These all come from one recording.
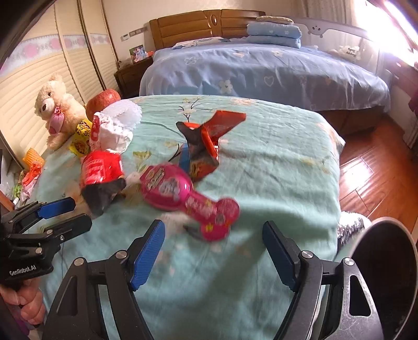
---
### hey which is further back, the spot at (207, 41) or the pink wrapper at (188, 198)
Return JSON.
{"value": "spot at (207, 41)"}

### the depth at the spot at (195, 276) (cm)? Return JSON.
{"value_cm": 10.2}

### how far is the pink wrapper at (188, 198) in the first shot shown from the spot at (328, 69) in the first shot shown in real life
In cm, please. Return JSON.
{"value_cm": 76.0}

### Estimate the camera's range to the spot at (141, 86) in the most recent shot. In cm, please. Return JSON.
{"value_cm": 46.3}

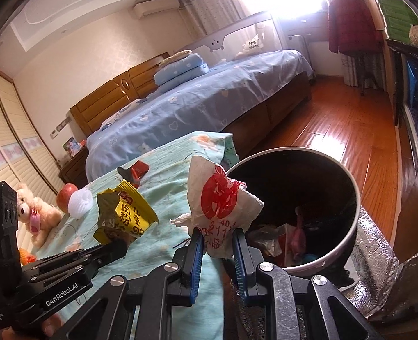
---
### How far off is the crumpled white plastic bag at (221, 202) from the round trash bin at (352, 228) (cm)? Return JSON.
{"value_cm": 14.2}

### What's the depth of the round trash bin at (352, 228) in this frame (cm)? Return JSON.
{"value_cm": 12.9}

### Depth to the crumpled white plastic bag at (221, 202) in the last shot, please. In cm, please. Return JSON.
{"value_cm": 10.8}

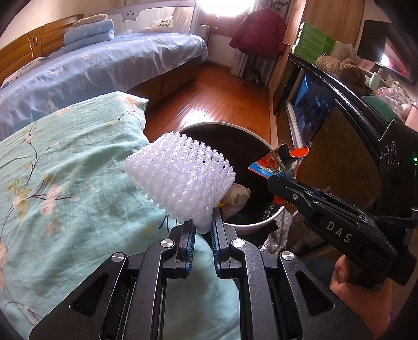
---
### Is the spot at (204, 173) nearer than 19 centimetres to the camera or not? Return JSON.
{"value": true}

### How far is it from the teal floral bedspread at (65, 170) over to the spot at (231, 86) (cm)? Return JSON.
{"value_cm": 185.3}

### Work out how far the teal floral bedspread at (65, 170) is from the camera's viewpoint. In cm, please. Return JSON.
{"value_cm": 15.4}

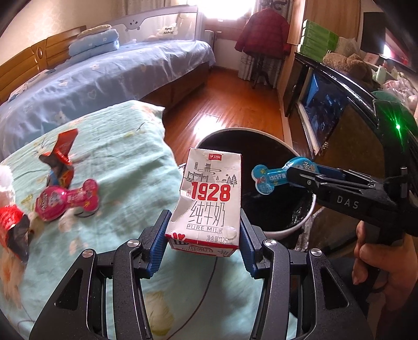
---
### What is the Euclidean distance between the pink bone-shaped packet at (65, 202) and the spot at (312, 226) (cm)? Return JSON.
{"value_cm": 58.5}

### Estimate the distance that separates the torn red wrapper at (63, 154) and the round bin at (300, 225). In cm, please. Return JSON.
{"value_cm": 31.7}

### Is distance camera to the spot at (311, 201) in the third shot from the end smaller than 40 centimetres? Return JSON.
{"value": true}

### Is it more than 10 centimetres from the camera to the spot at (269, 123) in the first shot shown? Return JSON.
{"value": true}

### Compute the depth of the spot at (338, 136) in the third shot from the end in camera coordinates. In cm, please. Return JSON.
{"value_cm": 91.5}

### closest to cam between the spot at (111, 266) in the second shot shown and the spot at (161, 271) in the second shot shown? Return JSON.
{"value": "spot at (161, 271) in the second shot shown"}

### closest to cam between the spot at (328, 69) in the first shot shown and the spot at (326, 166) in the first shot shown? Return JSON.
{"value": "spot at (326, 166) in the first shot shown"}

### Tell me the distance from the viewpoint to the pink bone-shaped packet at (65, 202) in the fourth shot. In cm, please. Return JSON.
{"value_cm": 13.1}

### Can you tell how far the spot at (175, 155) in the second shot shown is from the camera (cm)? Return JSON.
{"value_cm": 36.8}

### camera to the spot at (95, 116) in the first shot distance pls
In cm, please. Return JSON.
{"value_cm": 16.5}

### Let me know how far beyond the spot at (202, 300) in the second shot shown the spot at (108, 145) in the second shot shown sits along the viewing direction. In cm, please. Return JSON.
{"value_cm": 48.1}

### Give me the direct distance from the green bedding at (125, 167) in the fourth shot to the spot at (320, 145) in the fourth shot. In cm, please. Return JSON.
{"value_cm": 68.6}

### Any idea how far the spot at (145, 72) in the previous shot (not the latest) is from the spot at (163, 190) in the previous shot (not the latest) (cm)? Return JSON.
{"value_cm": 85.5}

